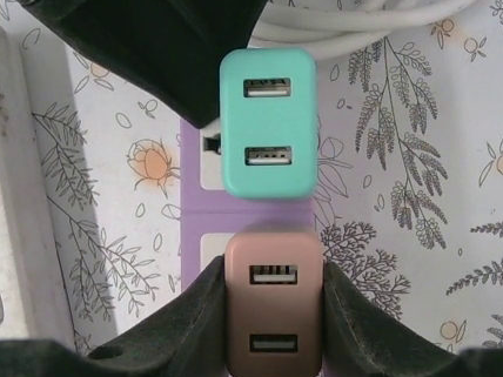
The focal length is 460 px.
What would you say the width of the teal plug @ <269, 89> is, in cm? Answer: 2.5 centimetres
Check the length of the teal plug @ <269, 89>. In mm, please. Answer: 39 millimetres
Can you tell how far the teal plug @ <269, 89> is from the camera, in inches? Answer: 4.8 inches
